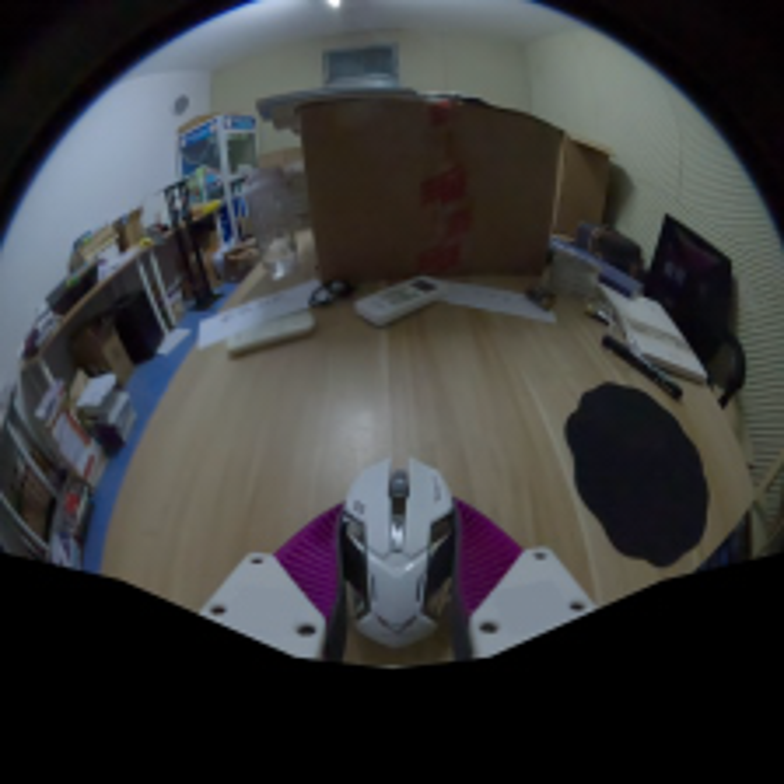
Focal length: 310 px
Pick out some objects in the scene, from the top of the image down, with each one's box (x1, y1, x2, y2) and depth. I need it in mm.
1. cardboard box: [301, 98, 564, 284]; 369 mm
2. cardboard box: [553, 136, 609, 238]; 1405 mm
3. cardboard box: [259, 147, 304, 168]; 2327 mm
4. cardboard box: [224, 248, 262, 284]; 2324 mm
5. white rectangular device: [354, 276, 444, 326]; 384 mm
6. white paper sheet: [200, 280, 318, 350]; 438 mm
7. white paper sheet: [441, 284, 556, 322]; 419 mm
8. white rectangular device: [228, 312, 315, 357]; 375 mm

